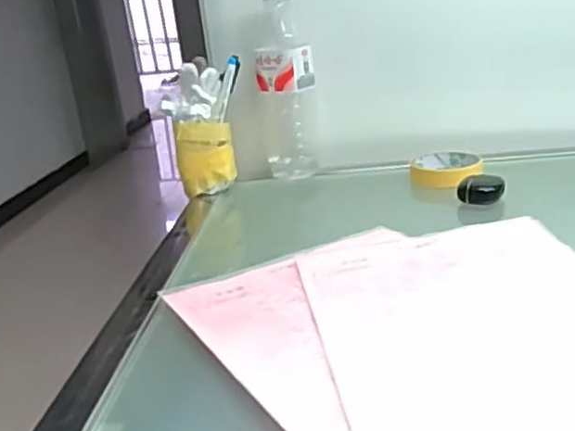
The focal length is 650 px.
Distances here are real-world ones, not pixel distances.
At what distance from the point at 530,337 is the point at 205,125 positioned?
46.7cm

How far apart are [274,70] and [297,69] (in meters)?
0.025

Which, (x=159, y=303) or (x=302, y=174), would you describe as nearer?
(x=159, y=303)

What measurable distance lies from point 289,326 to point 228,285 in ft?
0.310

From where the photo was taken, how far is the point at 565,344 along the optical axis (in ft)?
1.235

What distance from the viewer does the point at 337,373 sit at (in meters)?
0.381

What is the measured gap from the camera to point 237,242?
807 mm

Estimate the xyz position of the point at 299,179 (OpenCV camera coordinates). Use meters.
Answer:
(0.015, -0.045, 0.809)

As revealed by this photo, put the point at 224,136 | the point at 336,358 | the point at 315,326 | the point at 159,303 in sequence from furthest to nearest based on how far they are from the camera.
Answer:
the point at 224,136, the point at 159,303, the point at 315,326, the point at 336,358

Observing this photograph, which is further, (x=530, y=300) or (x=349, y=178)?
(x=349, y=178)

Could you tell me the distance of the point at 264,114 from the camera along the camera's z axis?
810 mm

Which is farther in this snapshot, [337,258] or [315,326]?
[337,258]

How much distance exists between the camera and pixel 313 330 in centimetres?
43.4

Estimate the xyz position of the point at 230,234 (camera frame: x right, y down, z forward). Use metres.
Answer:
(-0.068, 0.023, 0.805)

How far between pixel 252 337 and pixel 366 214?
36.8cm

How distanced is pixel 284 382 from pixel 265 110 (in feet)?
1.576

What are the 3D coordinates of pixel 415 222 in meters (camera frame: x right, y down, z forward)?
(0.151, 0.009, 0.757)

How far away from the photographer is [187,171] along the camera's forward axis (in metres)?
0.758

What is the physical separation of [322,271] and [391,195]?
0.884 ft

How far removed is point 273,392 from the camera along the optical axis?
0.375m

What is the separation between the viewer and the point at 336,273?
1.696 feet

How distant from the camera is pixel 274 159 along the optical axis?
82.0 cm

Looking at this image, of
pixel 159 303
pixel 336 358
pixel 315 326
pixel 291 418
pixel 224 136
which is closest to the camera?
pixel 291 418
